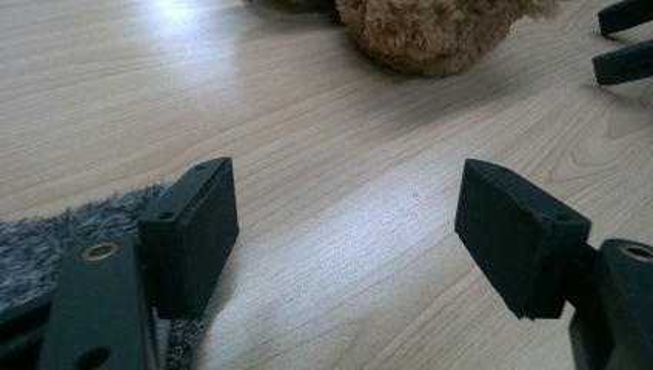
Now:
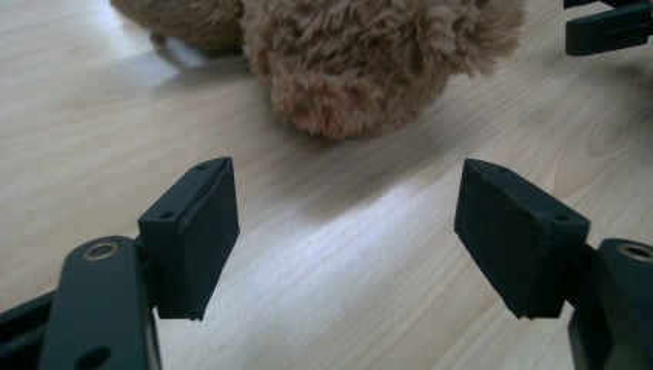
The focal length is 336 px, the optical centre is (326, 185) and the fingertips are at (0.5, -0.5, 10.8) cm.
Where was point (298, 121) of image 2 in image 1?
[386, 38]
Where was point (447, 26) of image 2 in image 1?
out of view
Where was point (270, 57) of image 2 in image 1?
out of view
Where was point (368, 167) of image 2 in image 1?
[434, 100]
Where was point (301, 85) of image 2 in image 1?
[394, 5]
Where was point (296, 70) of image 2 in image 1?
out of view
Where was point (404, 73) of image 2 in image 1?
[479, 2]
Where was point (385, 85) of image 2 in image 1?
[464, 11]
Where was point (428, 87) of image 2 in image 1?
[498, 20]
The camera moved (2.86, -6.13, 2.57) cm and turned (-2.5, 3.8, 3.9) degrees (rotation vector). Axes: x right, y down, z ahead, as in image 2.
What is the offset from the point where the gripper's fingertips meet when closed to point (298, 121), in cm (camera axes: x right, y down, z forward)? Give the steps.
Same point in image 1: (386, 38)
Lens distortion: small
Without the rotation = (386, 38) rotated by (2.5, -3.8, -3.9) degrees = (354, 19)
Shift in y = 19 - 121 = -102 px
Pixels from centre = 19 - 185 = -166 px
Depth = (focal length × move down - pixels from centre × move ahead) / shift = (336 × (-6.13) - (-166) × 2.57) / (-102) = (-2059.68 - (-426.62)) / (-102) = -1633.06 / (-102) = 16.0 cm
Right of the camera = (x - centre x) × depth / focal length = (298 - 326) × 16.0 / 336 = -1.3 cm
Down from the camera = (y - centre y) × depth / focal length = (121 - 185) × 16.0 / 336 = -3.0 cm
From the fingertips = (right, down, depth) - fingertips = (-1.3, -3.0, 16.0) - (0.5, -0.5, 10.8) = (-1.8, -2.5, 5.2) cm
Is that point where the fingertips would close? no
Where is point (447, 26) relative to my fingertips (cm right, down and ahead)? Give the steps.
Same point in image 1: out of view, so can't triangulate
Depth by eye ≈ 15.2 cm
Right of the camera = (x - centre x) × depth / focal length = (447 - 326) × 15.2 / 336 = 5.5 cm
Down from the camera = (y - centre y) × depth / focal length = (26 - 185) × 15.2 / 336 = -7.2 cm
From the fingertips = (right, down, depth) - fingertips = (5.5, -7.2, 15.2) - (0.5, -0.5, 10.8) = (5.0, -6.7, 4.4) cm
Is that point where the fingertips would close? no
